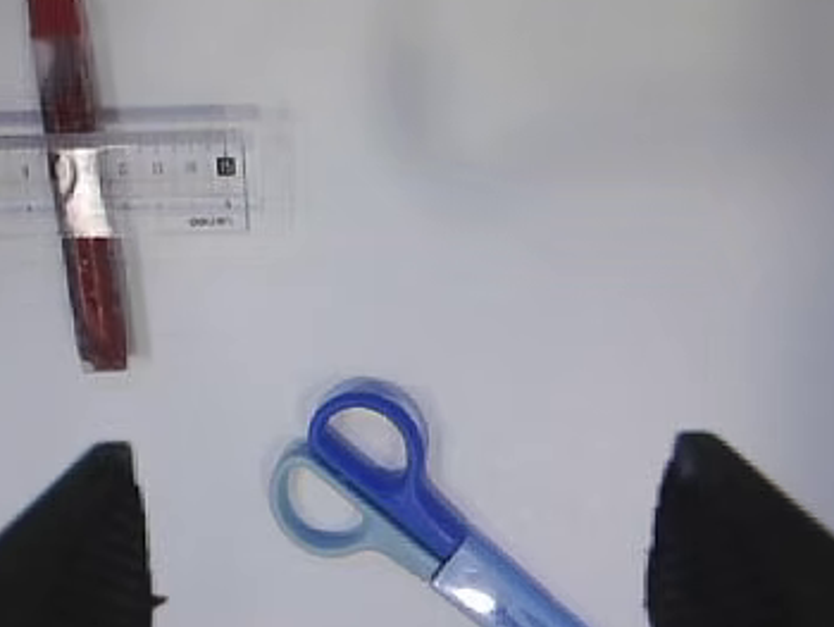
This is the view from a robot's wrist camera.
**Question:** Which way should you move, and how far in each direction, so you point directly at the blue scissors at (411,520) in cm? No need to be exact.
**Answer:** Right by 1 centimeter, then down by 14 centimeters.

**Question:** The blue scissors at (411,520): how far in front of the fingers, along the direction the hand points in cm? No need to be exact.
**Answer:** 17 centimeters.

